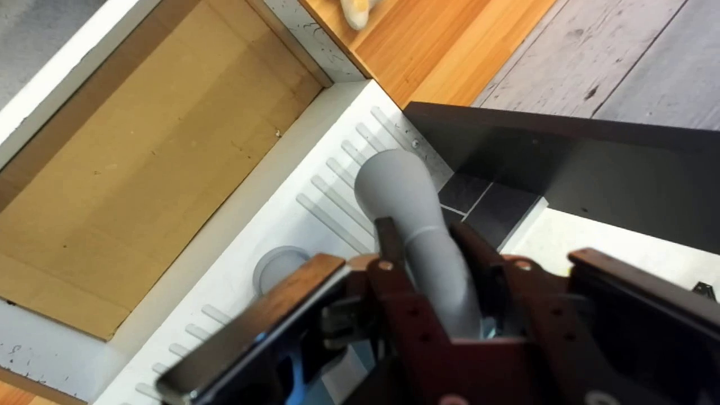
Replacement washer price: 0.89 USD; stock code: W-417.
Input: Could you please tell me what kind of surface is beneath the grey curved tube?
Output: A white grooved surface
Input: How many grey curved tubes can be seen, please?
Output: One
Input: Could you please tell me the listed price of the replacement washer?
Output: 0.89 USD
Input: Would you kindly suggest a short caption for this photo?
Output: Gripper at a grey curved tube
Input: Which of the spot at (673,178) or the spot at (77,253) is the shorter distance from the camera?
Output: The spot at (673,178).
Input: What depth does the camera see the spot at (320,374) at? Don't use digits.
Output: One hundred sixteen millimetres.
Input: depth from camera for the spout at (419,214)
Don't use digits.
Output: One hundred seventy millimetres.
